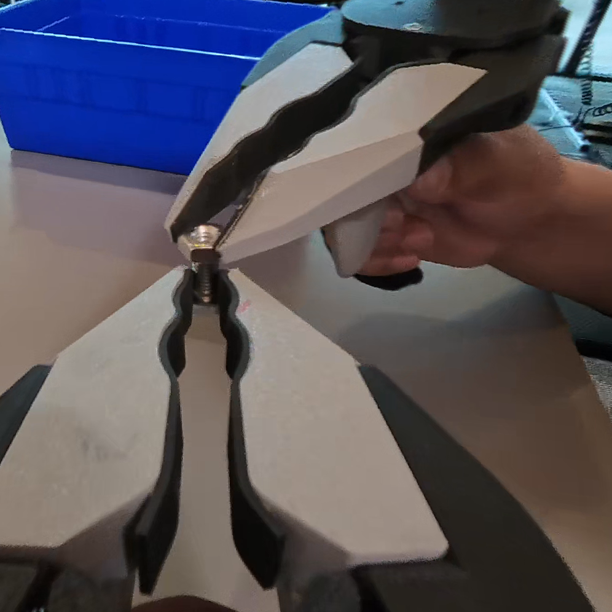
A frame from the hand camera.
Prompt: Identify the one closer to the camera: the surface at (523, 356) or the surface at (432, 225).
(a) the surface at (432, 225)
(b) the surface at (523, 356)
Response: a

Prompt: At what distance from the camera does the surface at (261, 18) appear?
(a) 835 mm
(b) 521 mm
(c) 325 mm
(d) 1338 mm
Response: b

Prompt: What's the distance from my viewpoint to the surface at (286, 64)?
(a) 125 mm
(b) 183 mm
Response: b

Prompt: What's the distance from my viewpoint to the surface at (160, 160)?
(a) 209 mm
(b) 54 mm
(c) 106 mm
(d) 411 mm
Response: d

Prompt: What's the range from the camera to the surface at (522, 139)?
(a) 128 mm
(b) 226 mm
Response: b

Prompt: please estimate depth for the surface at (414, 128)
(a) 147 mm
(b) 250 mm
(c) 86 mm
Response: a

